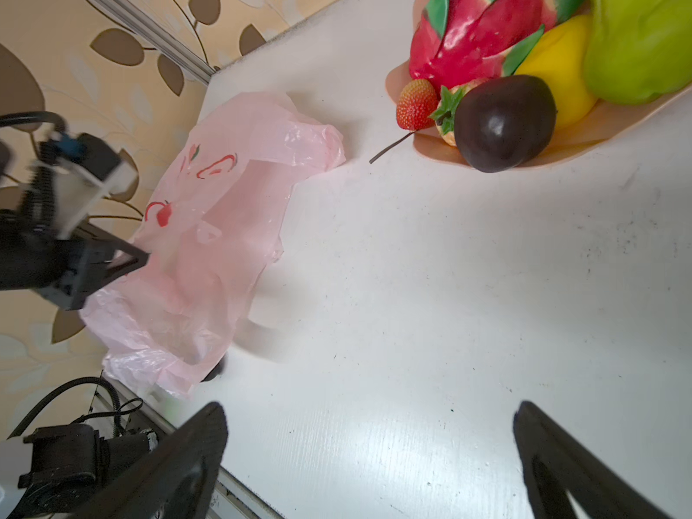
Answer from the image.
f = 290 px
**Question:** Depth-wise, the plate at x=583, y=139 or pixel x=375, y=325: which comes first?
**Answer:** Between pixel x=375, y=325 and the plate at x=583, y=139, the nearer to the camera turns out to be the plate at x=583, y=139.

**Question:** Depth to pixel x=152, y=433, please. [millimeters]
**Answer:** Pixel x=152, y=433 lies at roughly 489 millimeters from the camera.

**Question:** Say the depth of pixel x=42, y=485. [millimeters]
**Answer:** The camera is separated from pixel x=42, y=485 by 386 millimeters.

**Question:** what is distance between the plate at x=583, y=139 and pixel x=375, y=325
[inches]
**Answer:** The 3D distance between the plate at x=583, y=139 and pixel x=375, y=325 comes to 9 inches.

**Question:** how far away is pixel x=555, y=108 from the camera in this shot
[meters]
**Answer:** Looking through the camera, pixel x=555, y=108 is about 0.17 meters away.

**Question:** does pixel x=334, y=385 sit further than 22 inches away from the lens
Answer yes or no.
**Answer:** No

